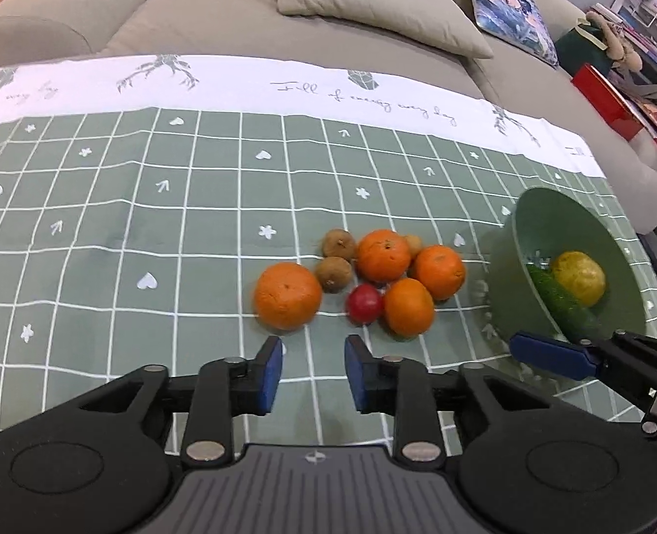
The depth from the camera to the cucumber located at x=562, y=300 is 244mm.
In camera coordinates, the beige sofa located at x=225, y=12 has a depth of 525mm.
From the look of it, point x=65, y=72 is 359mm from the camera.
